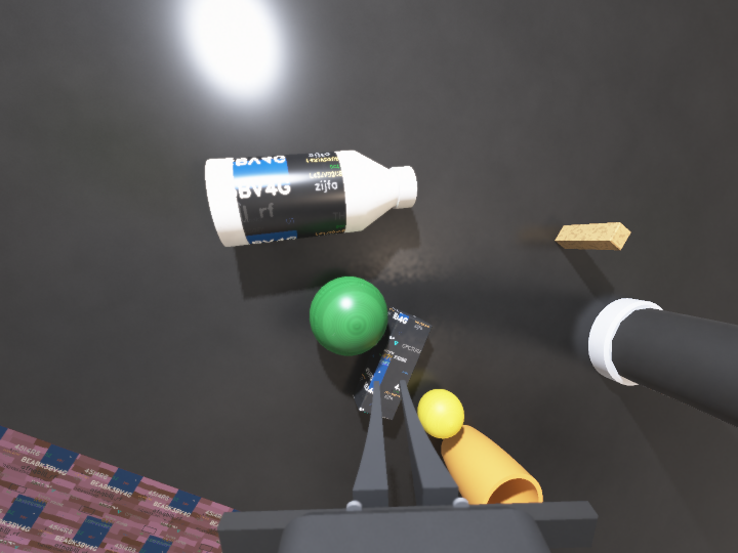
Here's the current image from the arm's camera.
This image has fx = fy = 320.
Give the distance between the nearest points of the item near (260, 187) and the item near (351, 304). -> 3.2 cm.
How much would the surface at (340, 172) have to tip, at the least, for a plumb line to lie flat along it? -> 70 degrees.
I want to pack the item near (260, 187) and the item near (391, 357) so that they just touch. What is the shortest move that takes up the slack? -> 7.2 cm.
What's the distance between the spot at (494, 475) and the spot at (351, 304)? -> 17.0 cm.
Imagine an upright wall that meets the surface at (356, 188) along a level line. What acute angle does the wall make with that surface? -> 87 degrees.
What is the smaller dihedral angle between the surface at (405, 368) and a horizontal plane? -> 0 degrees.
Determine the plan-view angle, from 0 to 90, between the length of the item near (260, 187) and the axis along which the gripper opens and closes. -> 5 degrees.
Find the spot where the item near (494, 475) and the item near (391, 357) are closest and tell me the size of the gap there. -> 6.9 cm.
